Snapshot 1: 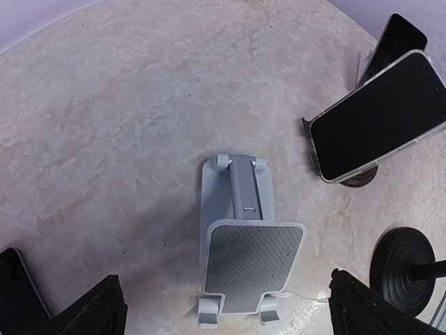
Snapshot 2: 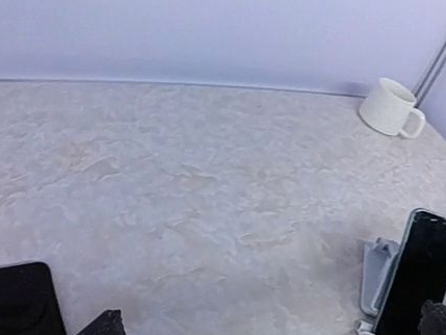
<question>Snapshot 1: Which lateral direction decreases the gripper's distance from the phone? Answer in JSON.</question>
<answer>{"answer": "right"}</answer>
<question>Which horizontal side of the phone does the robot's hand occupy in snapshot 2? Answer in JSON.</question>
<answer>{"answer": "right"}</answer>
